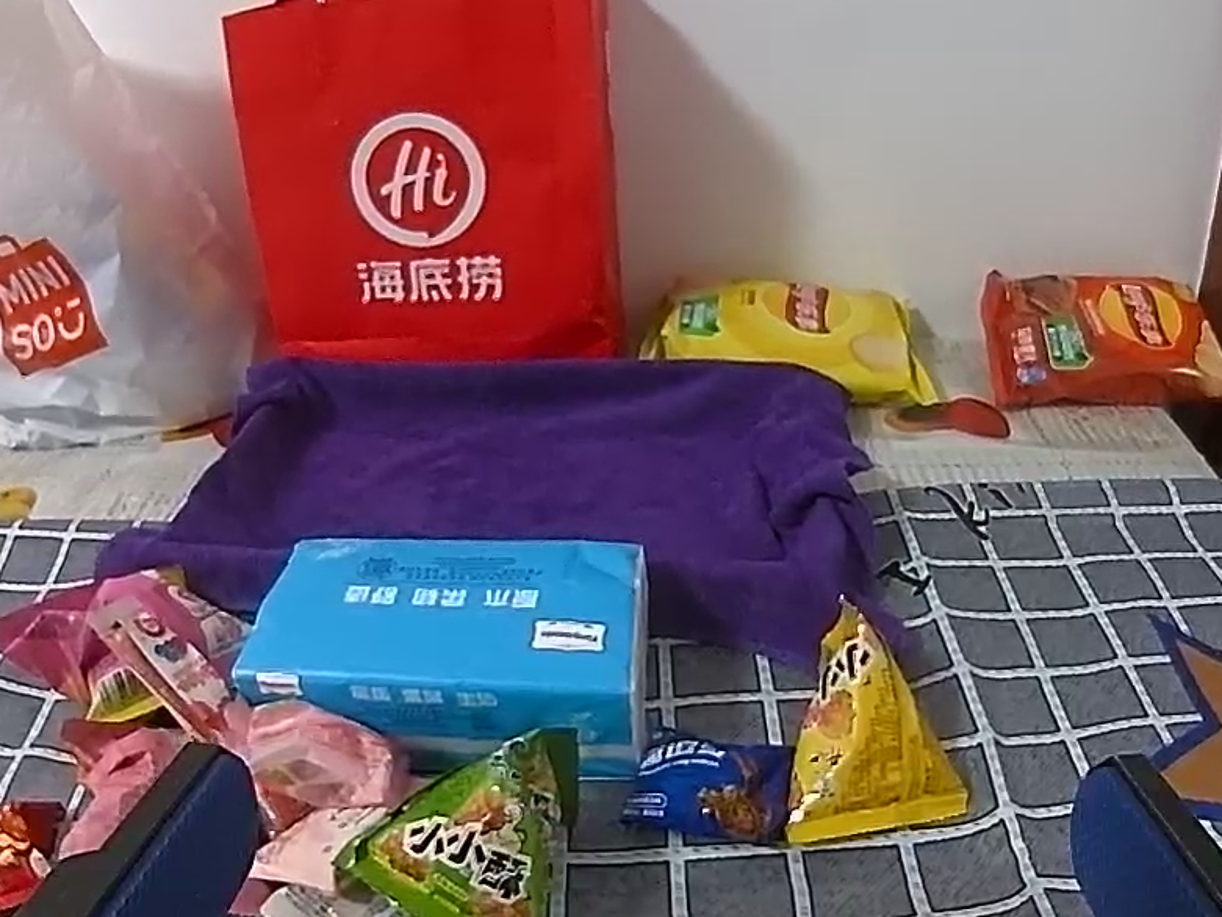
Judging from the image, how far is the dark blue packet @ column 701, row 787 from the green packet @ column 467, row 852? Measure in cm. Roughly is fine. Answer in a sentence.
The real-world distance between the dark blue packet @ column 701, row 787 and the green packet @ column 467, row 852 is approximately 10 cm.
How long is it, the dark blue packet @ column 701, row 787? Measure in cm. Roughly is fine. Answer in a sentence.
The span of the dark blue packet @ column 701, row 787 along its longest direction is 6 cm.
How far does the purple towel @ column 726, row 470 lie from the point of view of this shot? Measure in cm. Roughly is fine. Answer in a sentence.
The camera sees the purple towel @ column 726, row 470 at a depth of 54 cm.
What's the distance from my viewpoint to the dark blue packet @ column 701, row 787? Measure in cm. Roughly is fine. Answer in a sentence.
The range from the camera to the dark blue packet @ column 701, row 787 is 34 cm.
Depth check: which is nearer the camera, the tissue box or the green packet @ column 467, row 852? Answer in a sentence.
Of the tissue box and the green packet @ column 467, row 852, nearest the camera position is the green packet.
